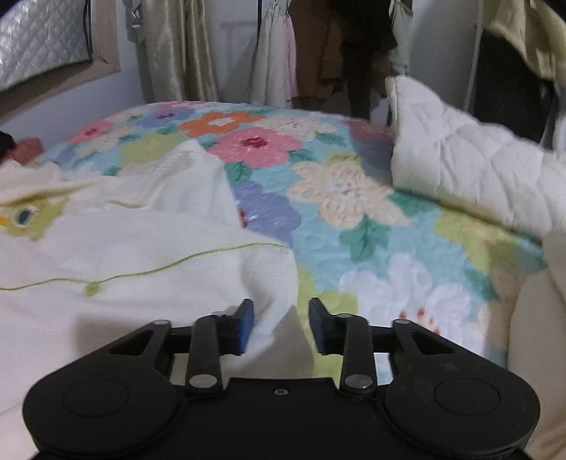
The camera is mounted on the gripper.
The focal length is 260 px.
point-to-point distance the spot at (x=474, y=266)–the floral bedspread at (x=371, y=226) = 0.130m
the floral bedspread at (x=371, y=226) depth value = 0.279m
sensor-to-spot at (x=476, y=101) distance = 0.606m
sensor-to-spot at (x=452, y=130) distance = 0.318m
